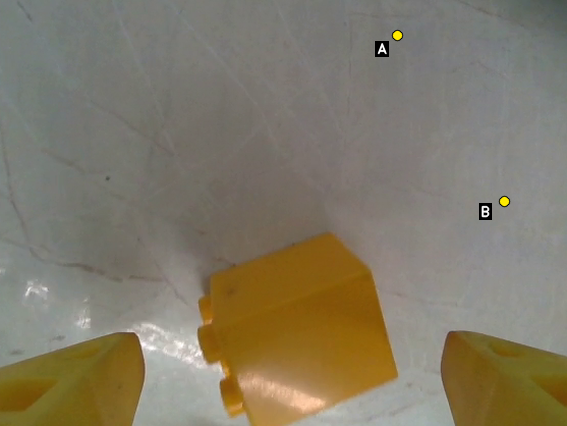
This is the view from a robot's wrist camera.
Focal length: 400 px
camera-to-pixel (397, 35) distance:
11.2 cm
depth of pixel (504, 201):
13.1 cm
